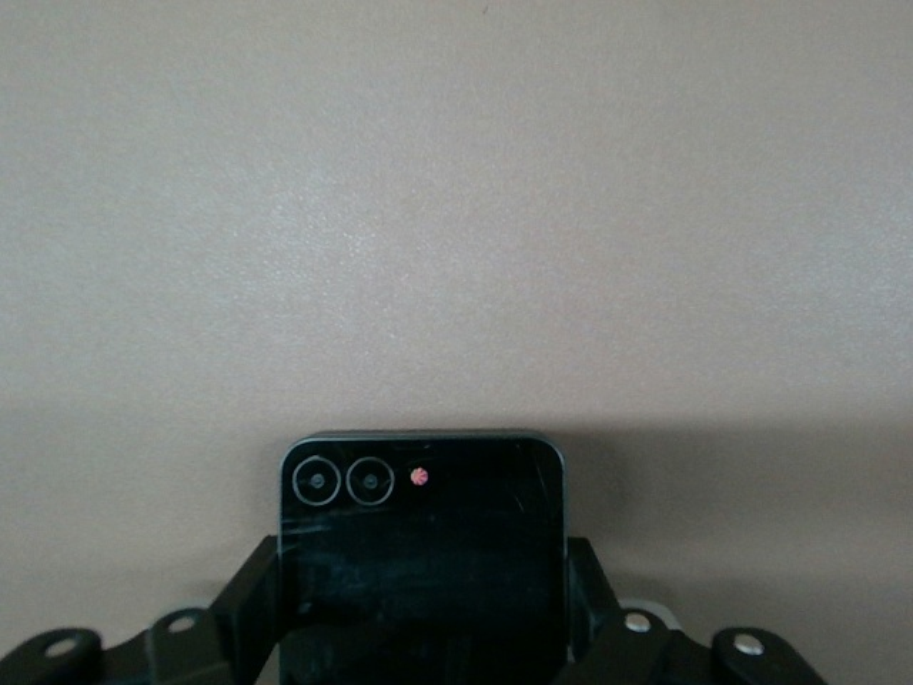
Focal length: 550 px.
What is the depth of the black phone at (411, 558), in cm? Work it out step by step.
Physical size ≈ 7.0 cm
Endpoints: (280, 558), (565, 558)
Apparent size = 565 - 280 = 285 px
Depth = focal length × physical size / apparent size = 550 × 7.0 / 285 = 13.5 cm
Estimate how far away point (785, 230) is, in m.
0.152
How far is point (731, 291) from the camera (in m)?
0.152
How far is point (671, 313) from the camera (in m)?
0.152
